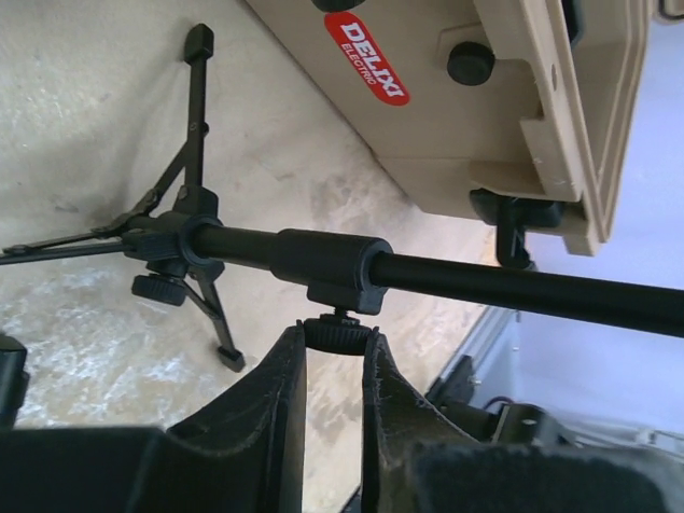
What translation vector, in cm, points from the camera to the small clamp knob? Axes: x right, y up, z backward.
(-0.8, -2.0, -13.3)
